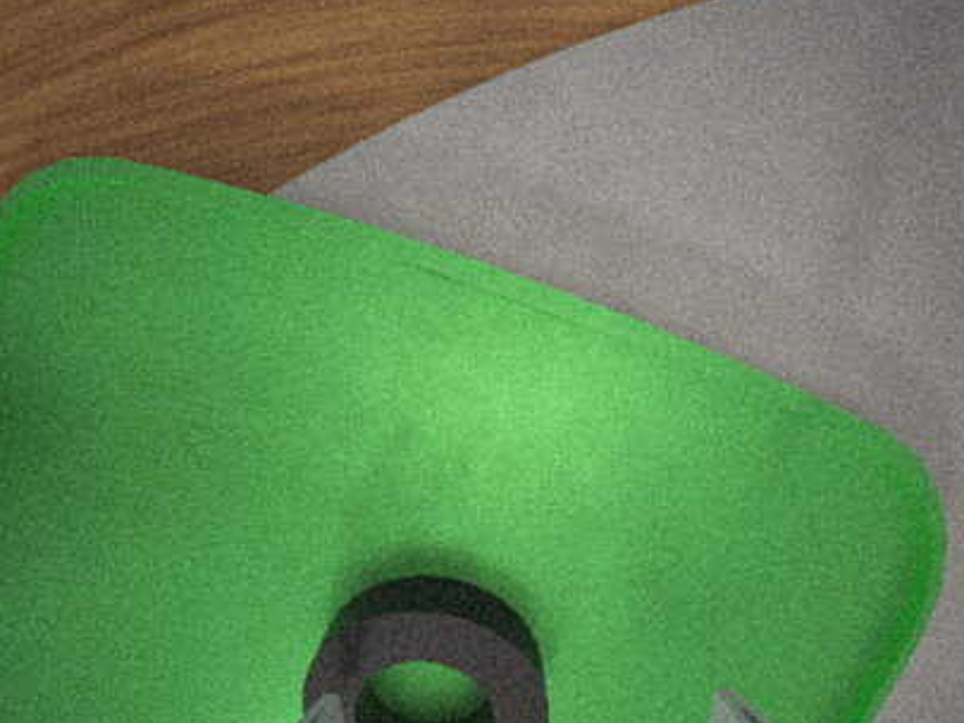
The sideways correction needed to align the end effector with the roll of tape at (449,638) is 1.7 centimeters to the left.
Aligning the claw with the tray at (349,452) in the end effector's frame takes 4.1 centimeters to the left and 5.4 centimeters up.
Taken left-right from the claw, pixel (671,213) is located 3.2 centimeters to the right.
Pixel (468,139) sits 12.7 centimeters from the gripper's fingertips.
